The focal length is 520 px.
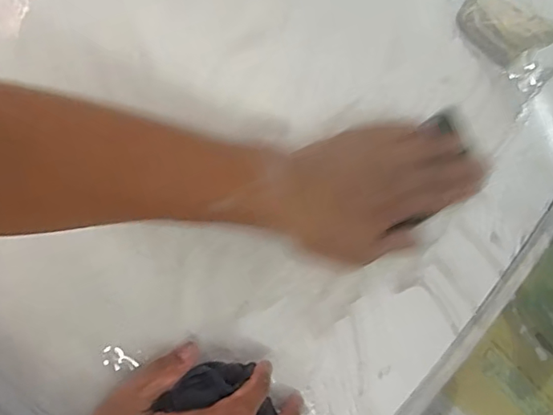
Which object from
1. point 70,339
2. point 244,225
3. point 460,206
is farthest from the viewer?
point 460,206

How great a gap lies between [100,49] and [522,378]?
1.530 ft

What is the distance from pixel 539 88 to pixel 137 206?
37.9cm

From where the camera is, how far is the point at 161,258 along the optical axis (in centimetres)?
40.8

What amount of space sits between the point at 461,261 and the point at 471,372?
10.0 cm

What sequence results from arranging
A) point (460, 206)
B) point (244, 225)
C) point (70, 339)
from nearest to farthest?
point (244, 225)
point (70, 339)
point (460, 206)

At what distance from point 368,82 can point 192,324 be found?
0.25 metres

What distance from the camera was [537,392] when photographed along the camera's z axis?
48.2 centimetres

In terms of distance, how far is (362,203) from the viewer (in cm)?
39.7

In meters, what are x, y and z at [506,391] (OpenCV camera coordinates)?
(0.207, 0.166, 0.472)

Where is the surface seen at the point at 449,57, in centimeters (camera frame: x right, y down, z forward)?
(15.4, -13.3, 45.7)

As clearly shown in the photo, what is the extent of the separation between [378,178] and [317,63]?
0.375 feet

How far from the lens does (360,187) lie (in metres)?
0.40

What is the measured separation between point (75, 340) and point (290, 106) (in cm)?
25.1

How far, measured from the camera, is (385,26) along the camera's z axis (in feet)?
1.50

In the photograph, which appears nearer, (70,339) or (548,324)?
(70,339)

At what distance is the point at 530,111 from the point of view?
1.545 feet

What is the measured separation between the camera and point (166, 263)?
40.9 cm

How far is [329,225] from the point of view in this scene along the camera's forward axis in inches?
15.07

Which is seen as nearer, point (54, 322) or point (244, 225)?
point (244, 225)

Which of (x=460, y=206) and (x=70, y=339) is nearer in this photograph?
(x=70, y=339)

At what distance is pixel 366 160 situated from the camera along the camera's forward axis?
15.75 inches

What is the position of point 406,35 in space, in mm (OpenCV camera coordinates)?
(116, -153, 459)
